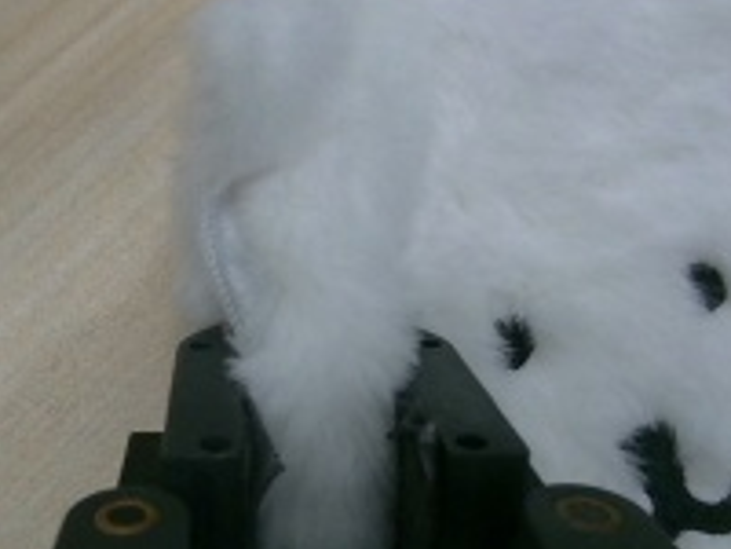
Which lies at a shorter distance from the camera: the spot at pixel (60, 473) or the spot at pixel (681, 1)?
spot at pixel (60, 473)
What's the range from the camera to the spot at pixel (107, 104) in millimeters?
128
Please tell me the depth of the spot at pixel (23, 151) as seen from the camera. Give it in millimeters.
122
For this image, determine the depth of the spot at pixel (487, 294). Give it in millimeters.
115
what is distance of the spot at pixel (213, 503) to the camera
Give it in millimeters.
73
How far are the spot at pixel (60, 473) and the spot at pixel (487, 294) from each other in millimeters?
67
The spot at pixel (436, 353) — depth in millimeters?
99
